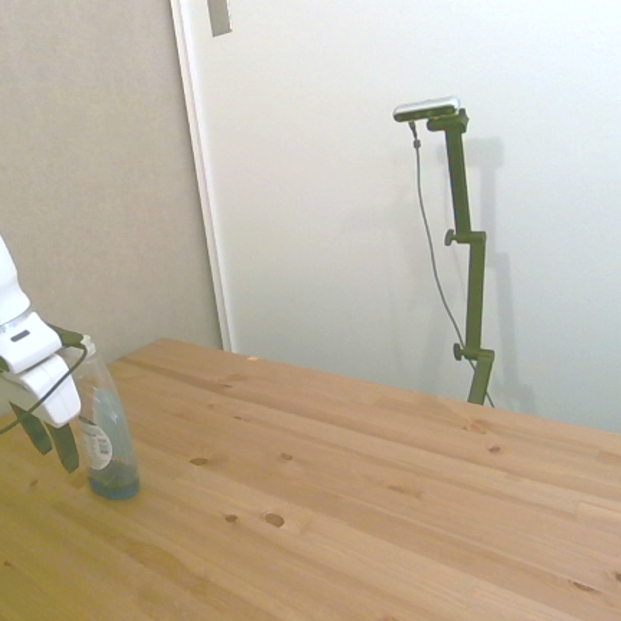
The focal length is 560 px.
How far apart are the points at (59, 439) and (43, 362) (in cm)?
11.8
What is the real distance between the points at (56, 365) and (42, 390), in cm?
3.1
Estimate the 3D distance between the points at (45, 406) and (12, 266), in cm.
16.5
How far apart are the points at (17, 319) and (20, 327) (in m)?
0.009
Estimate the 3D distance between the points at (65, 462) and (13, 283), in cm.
23.6
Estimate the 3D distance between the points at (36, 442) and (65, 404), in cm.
16.5
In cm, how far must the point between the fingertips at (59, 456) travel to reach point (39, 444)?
3.8
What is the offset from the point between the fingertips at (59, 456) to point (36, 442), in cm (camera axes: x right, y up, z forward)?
-3.5, 1.6, 1.2
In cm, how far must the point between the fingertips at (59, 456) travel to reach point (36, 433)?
4.6
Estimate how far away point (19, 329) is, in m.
0.65
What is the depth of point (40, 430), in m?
0.77
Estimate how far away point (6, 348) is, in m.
0.63
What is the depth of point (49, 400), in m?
0.63
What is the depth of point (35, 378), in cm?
62.4
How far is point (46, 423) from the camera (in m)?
0.69
